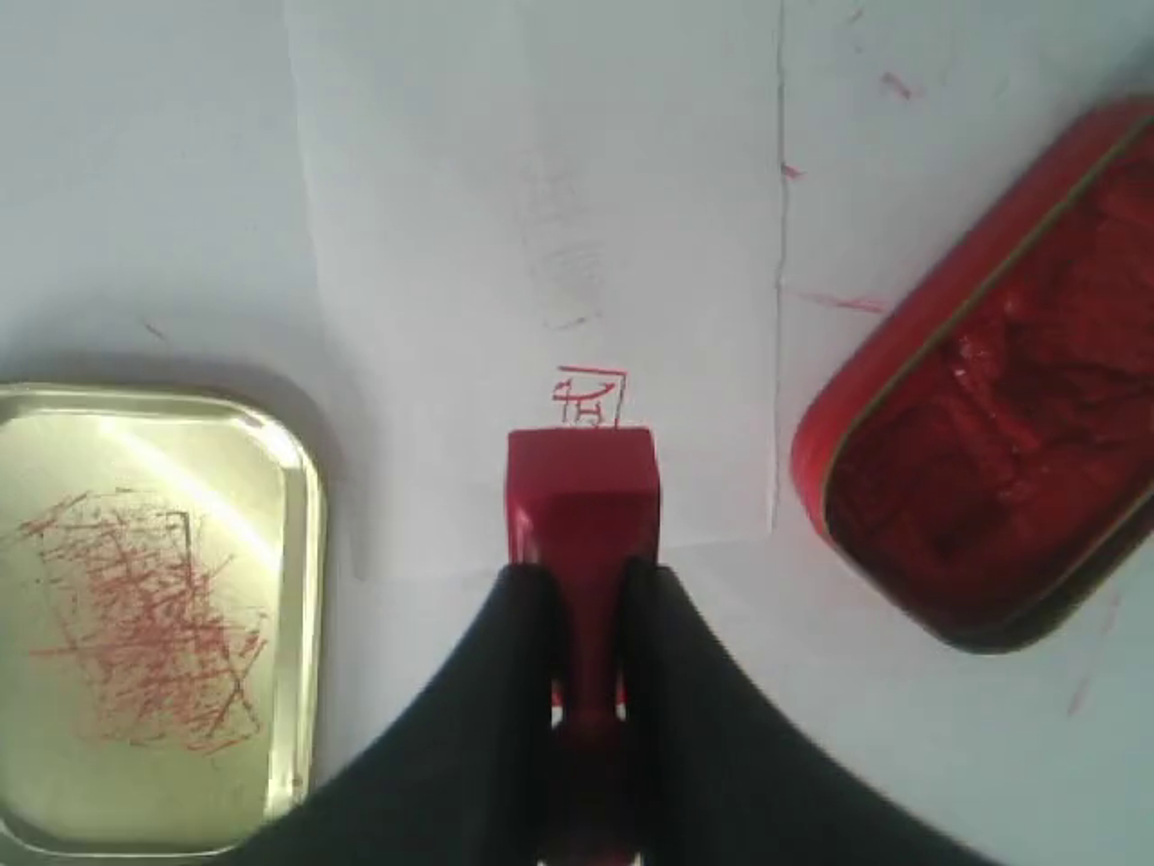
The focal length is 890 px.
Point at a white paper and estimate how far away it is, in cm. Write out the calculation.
Pixel: (543, 179)
Edge pixels: (321, 289), (771, 285)
Span in the image = √((771 - 321)² + (289 - 285)²) = 450 px
True span ≈ 10.2 cm
Distance from the camera = focal length · true span / span in the image = 890 · 10.2 / 450 = 20.2 cm
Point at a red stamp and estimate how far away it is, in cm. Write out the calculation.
Pixel: (590, 396)
Edge pixels: (552, 394), (622, 399)
Span in the image = √((622 - 552)² + (399 - 394)²) = 70 px
True span ≈ 1.7 cm
Distance from the camera = focal length · true span / span in the image = 890 · 1.7 / 70 = 21.6 cm
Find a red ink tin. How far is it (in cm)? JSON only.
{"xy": [976, 451], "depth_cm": 22.0}
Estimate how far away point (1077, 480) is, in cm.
22.3
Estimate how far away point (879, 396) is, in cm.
20.0
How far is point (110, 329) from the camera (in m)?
0.191
